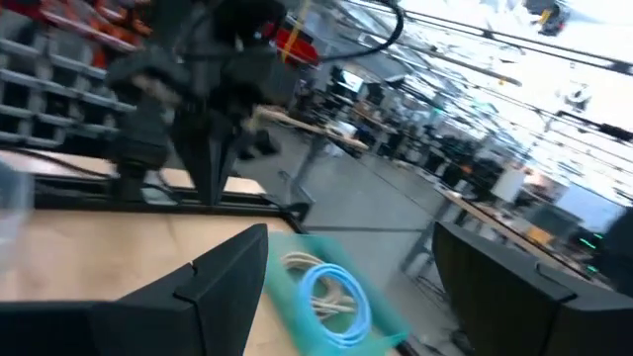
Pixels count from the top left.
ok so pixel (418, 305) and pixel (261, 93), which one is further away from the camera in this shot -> Pixel (418, 305)
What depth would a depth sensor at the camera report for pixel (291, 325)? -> 49.4 centimetres
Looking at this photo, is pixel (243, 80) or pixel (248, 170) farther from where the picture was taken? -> Pixel (248, 170)
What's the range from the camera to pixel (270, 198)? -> 83.6 centimetres
